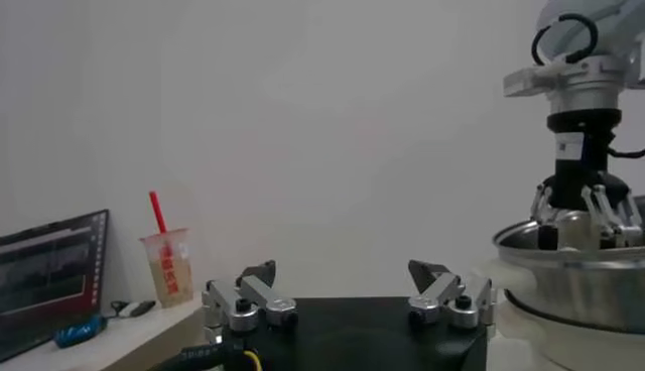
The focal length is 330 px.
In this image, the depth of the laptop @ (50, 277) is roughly 31.1 inches.
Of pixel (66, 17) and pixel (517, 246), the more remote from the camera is pixel (66, 17).
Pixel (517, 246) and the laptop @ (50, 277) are 39.1 inches apart.
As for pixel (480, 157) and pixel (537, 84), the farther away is pixel (480, 157).
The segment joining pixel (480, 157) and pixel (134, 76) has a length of 33.4 inches.
